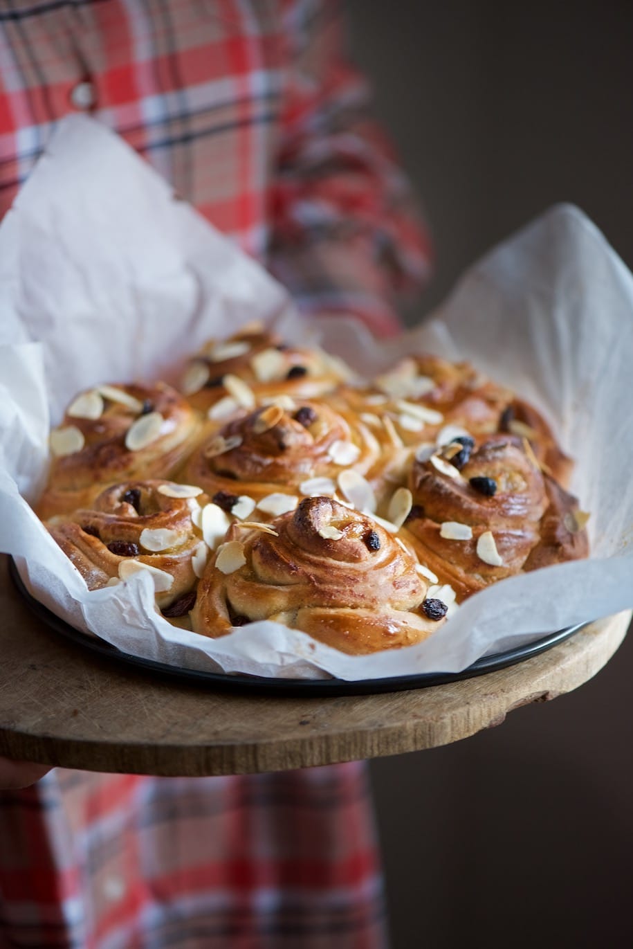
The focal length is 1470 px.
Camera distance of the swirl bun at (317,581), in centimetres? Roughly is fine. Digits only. 59
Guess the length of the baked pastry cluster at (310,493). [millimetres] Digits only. 241
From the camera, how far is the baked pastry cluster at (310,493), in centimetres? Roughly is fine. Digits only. 66
